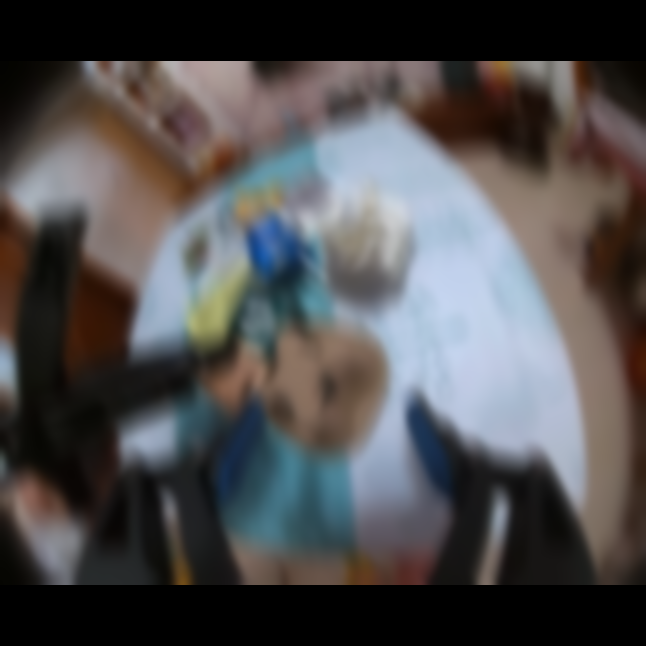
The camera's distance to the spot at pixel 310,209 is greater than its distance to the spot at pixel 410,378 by 85 millimeters.
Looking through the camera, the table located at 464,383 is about 175 millimeters away.
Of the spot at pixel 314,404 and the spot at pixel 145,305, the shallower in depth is the spot at pixel 314,404.
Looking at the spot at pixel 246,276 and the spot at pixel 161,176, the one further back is the spot at pixel 161,176.
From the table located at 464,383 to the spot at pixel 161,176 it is 3662 millimeters.
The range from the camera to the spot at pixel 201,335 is 281 millimeters.
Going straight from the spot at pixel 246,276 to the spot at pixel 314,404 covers 179 millimeters.
